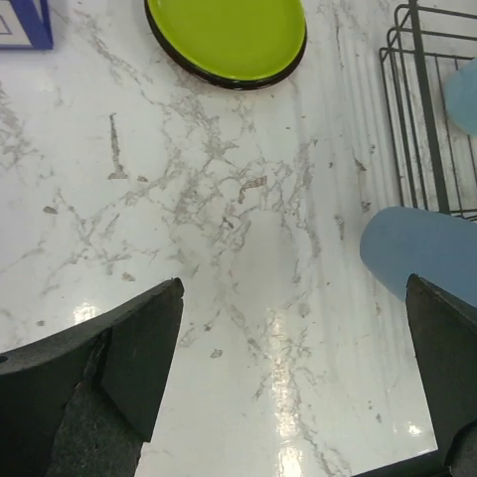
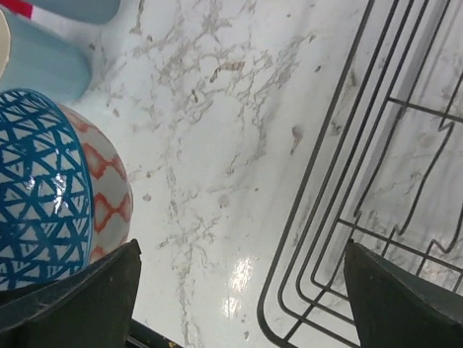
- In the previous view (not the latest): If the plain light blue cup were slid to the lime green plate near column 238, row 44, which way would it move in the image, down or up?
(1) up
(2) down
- 1
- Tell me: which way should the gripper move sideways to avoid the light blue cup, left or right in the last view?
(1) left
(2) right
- 2
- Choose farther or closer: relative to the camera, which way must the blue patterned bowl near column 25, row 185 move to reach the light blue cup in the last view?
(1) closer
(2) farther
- 2
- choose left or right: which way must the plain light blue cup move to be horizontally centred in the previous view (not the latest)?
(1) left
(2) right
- 1
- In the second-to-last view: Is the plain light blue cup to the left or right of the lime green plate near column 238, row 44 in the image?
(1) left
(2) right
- 2
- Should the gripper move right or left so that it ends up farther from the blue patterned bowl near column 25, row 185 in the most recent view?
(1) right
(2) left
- 1
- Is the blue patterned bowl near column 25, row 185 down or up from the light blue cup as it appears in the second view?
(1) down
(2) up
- 1
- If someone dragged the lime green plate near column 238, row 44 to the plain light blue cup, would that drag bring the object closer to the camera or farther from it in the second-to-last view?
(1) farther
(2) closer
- 2
